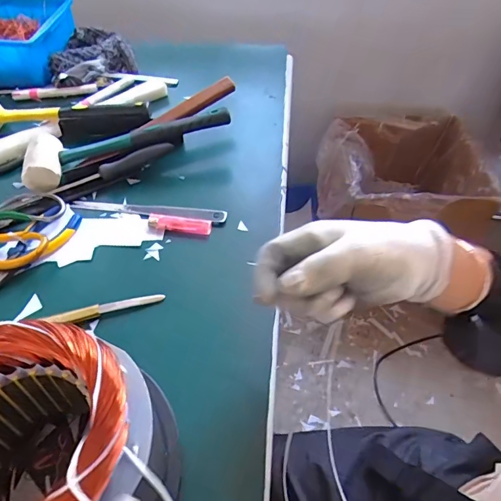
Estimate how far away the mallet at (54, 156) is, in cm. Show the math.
Edges: (24, 155), (229, 123)
True size ≈ 28.3 cm
Size in the image = √((229 - 24)² + (155 - 123)²) = 207 px
Focal length ≈ 410 px
Distance from the camera = focal length · true size / size in the image = 410 · 28.3 / 207 = 56.1 cm
